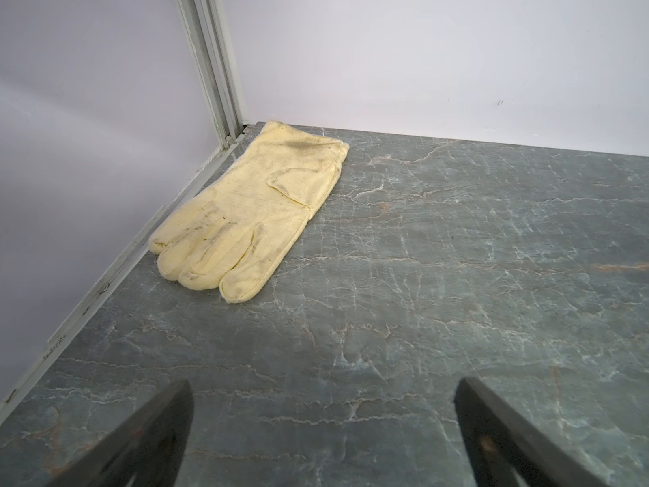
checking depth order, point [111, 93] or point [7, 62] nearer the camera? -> Point [7, 62].
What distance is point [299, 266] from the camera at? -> 9.7 inches.
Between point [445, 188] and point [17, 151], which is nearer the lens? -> Point [17, 151].
